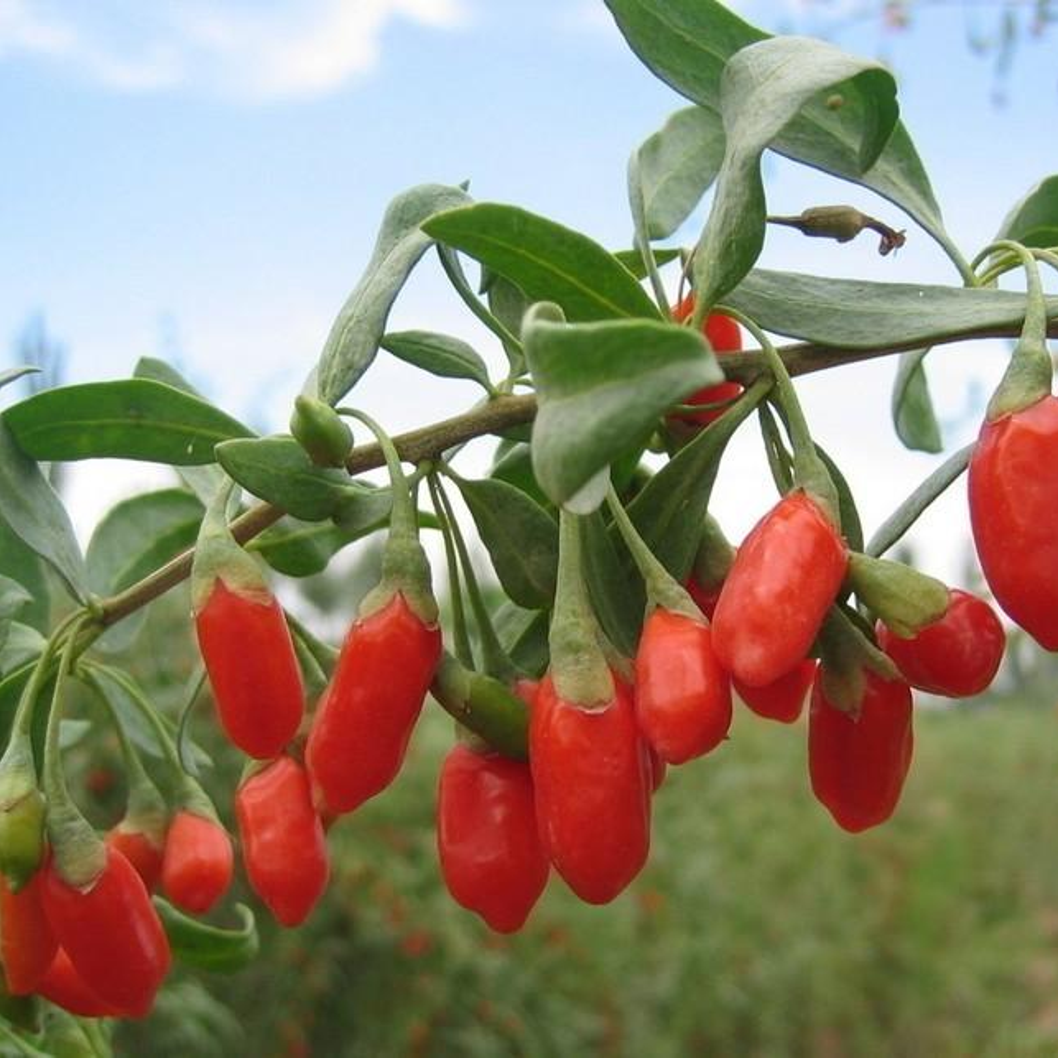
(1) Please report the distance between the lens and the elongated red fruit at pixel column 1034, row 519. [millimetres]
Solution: About 169 millimetres from the camera.
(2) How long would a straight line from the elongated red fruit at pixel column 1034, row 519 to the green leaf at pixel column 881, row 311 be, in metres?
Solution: Roughly 0.027 metres.
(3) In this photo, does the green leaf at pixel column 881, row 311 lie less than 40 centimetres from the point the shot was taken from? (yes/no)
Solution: Yes.
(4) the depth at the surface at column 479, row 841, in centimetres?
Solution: 18.7 centimetres or so.
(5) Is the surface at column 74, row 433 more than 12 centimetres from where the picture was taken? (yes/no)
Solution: Yes.
